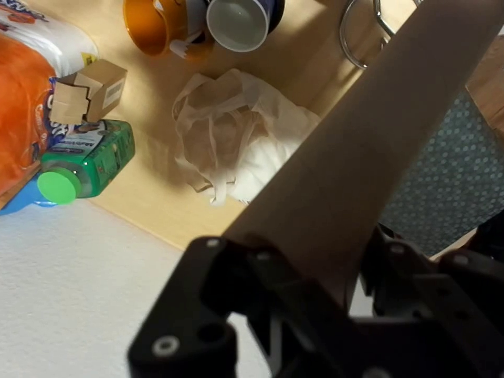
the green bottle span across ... 4.4 in
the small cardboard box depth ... 23.4 in
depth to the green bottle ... 23.8 in
